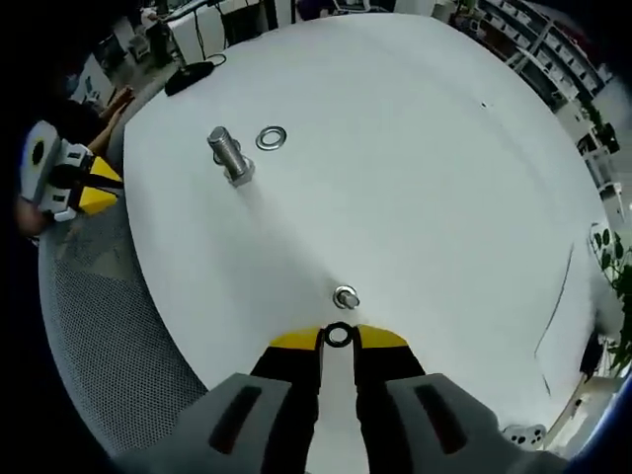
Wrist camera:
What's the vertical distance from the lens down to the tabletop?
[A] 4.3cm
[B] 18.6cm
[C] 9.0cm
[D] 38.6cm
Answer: B
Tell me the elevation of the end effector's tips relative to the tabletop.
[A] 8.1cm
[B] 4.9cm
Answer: B
